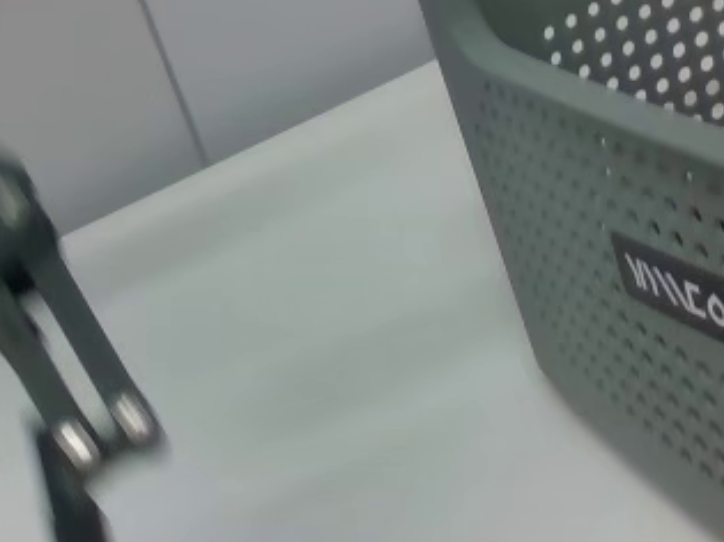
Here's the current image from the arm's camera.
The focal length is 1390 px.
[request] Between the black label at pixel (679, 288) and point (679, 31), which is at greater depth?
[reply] point (679, 31)
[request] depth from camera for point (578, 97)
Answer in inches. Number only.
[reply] 14.6
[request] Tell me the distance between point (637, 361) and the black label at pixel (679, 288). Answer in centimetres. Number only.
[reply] 5.6
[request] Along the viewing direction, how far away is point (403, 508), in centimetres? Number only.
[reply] 51.0
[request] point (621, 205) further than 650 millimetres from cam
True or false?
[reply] false
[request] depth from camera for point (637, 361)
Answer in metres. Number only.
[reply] 0.431
